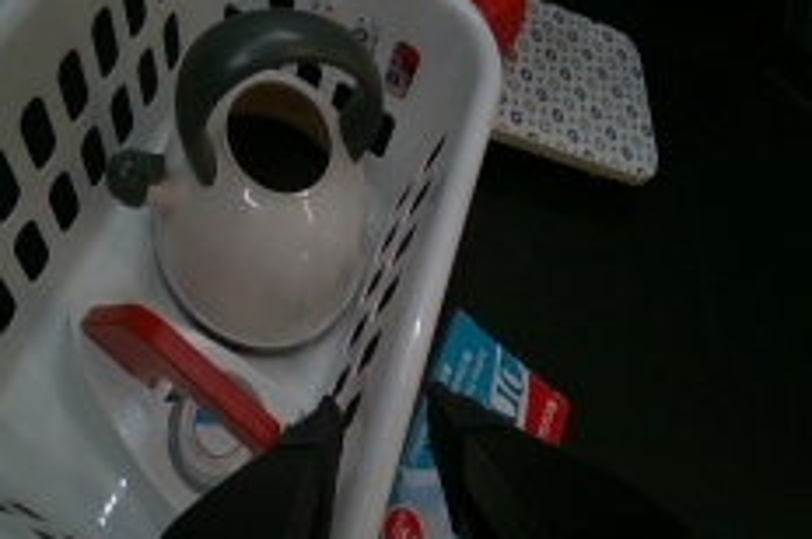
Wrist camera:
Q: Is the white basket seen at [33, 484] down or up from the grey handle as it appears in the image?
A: down
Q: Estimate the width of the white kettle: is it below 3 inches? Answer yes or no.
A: No
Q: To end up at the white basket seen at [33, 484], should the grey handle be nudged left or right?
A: left
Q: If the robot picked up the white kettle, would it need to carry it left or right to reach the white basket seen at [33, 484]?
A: left
